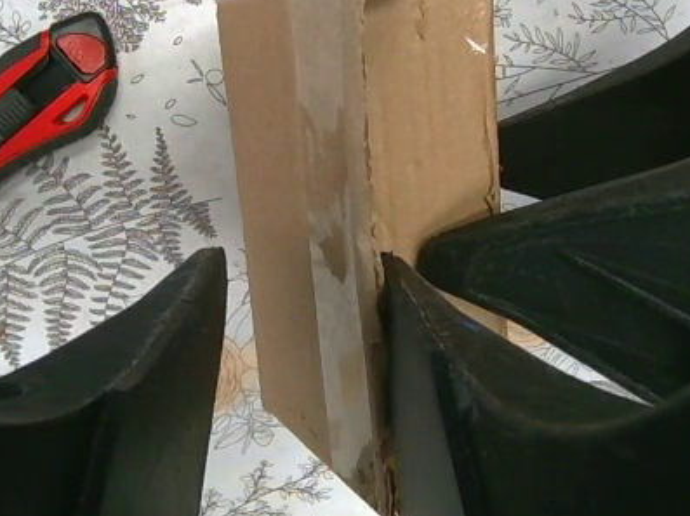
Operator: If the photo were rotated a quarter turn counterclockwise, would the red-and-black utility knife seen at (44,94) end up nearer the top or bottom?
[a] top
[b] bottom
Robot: b
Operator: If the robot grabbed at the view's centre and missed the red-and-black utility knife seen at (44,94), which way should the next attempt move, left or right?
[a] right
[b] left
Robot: b
